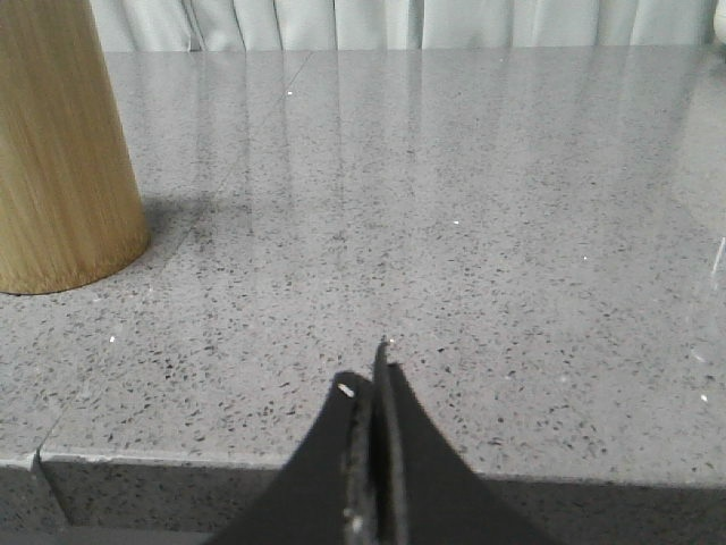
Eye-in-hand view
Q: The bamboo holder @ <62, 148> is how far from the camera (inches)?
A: 9.3 in
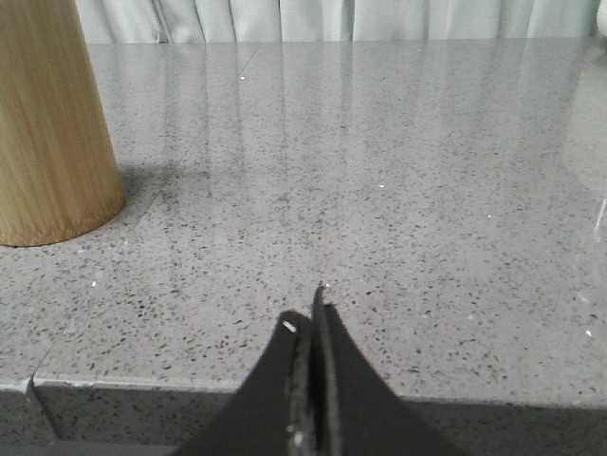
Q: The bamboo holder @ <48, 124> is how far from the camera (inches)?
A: 9.3 in
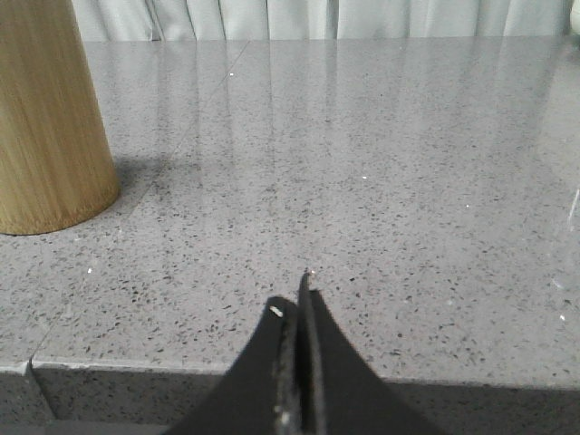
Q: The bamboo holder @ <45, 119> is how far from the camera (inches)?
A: 9.3 in
